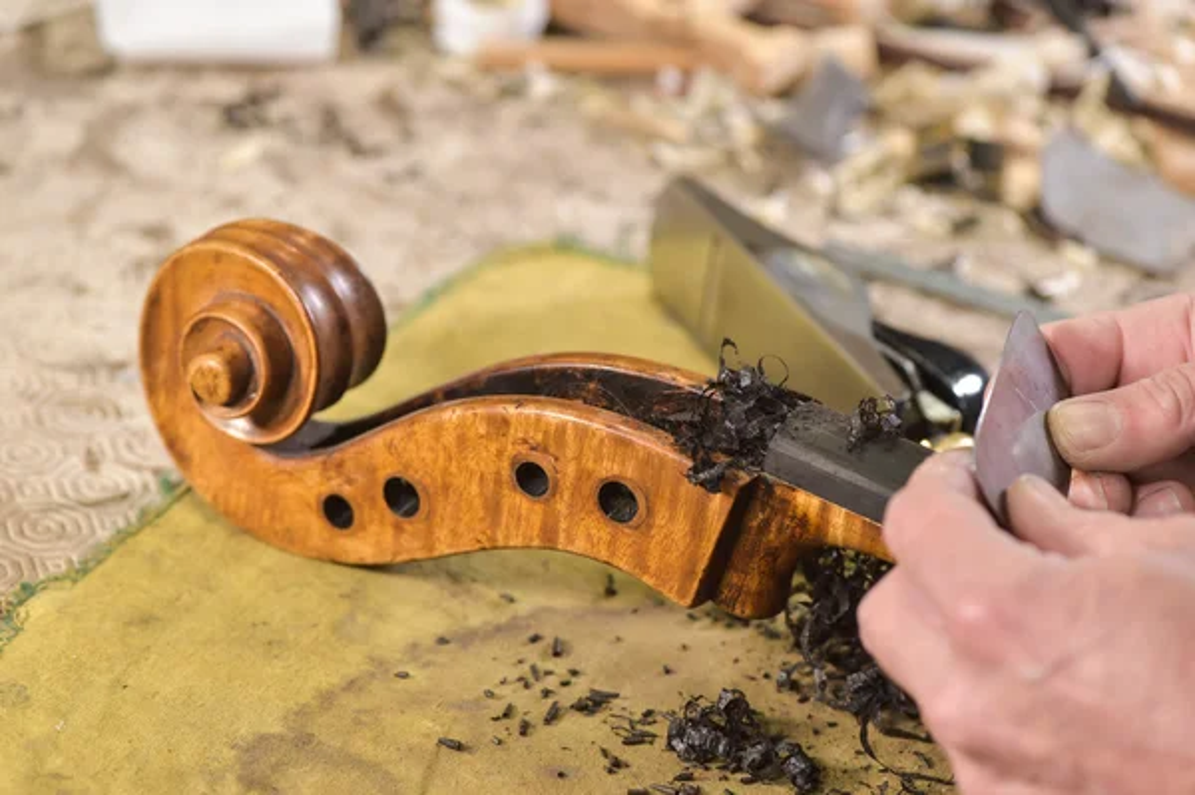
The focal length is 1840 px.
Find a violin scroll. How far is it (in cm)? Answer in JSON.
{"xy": [261, 327], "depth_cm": 33.5}
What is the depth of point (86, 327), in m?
0.450
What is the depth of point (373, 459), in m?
0.340
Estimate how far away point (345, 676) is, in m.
0.337
